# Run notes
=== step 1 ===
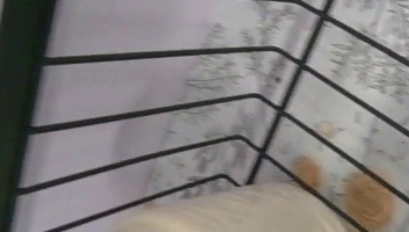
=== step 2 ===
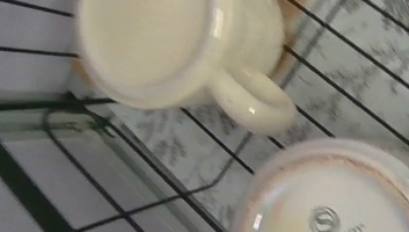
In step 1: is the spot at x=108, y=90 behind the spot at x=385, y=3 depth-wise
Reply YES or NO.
YES
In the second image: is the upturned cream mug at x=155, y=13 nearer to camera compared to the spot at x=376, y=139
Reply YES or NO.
YES
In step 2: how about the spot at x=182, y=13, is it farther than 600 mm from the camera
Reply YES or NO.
NO
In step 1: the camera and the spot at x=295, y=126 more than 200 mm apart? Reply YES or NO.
YES
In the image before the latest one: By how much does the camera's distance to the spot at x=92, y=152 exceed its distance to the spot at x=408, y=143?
Estimated 74 mm.
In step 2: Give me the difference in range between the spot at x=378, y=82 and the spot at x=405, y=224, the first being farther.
It's 139 mm deeper.
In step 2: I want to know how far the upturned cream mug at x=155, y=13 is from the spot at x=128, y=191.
I'd say 176 mm.
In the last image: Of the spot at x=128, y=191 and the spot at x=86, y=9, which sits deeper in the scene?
Farther: the spot at x=128, y=191
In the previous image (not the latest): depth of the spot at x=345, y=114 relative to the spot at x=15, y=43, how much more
The spot at x=345, y=114 is farther by 94 mm.
